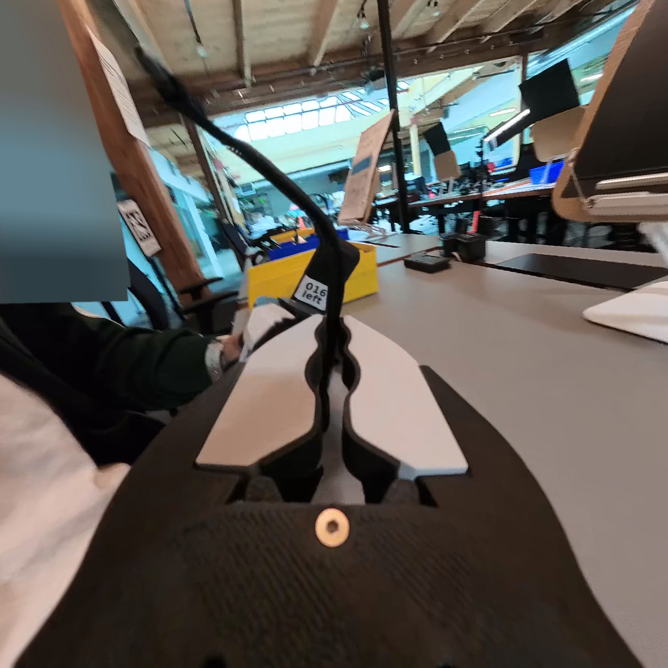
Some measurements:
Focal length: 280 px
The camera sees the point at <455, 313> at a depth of 17.9 in.
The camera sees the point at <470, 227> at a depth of 152.7 in.
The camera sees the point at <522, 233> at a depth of 95.1 in.
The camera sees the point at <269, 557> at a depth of 1.8 in.
